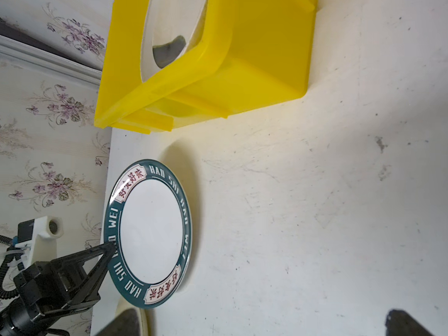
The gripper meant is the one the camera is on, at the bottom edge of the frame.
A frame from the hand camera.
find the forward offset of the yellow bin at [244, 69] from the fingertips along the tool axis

4.7 in

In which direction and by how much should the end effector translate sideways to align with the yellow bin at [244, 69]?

left 0.3 in

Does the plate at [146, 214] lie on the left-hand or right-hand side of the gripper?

left

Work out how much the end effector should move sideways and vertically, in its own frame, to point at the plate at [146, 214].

left 6.5 in, down 5.2 in

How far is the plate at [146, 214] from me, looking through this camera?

15.0 in

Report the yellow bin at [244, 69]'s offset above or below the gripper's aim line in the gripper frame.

up 2.7 in

